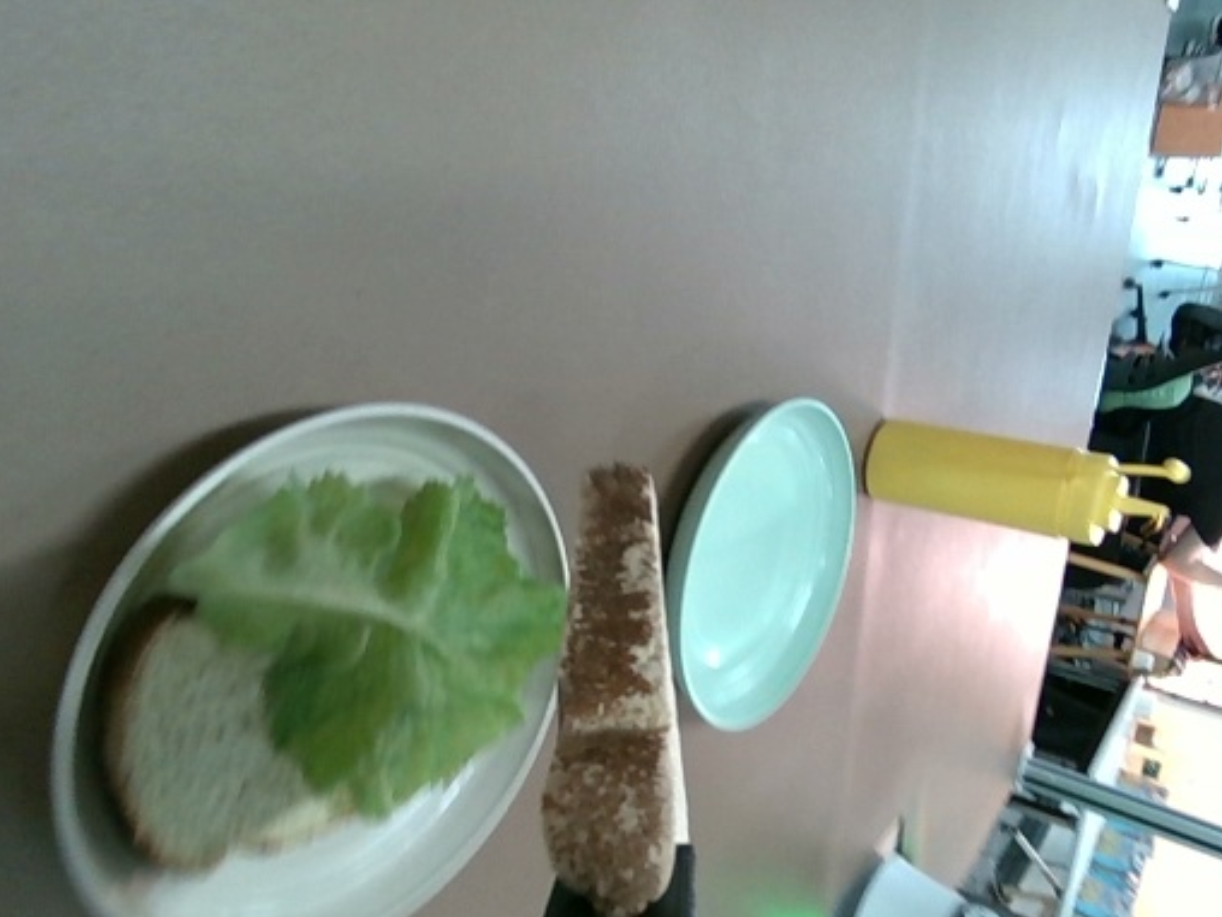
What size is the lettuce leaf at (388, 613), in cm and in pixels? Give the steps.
Physical size ≈ 10.0 cm
Edge pixels: (268, 708), (503, 524)
Apparent size = √((503 - 268)² + (708 - 524)²) = 298 px
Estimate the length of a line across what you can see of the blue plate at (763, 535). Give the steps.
Physical size ≈ 19.9 cm
Edge pixels: (712, 723), (804, 401)
Apparent size = √((804 - 712)² + (723 - 401)²) = 335 px
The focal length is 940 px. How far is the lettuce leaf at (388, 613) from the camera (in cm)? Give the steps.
Depth = focal length · physical size / apparent size = 940 · 10.0 / 298 = 31.5 cm
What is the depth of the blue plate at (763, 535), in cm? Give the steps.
Depth = focal length · physical size / apparent size = 940 · 19.9 / 335 = 55.8 cm
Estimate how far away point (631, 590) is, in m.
0.165
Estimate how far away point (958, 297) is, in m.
0.793
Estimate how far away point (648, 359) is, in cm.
45.3
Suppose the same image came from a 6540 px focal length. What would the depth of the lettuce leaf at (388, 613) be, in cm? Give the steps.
Depth = focal length · physical size / apparent size = 6540 · 10.0 / 298 = 219.5 cm
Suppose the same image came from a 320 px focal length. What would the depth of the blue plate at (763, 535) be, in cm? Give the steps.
Depth = focal length · physical size / apparent size = 320 · 19.9 / 335 = 19.0 cm
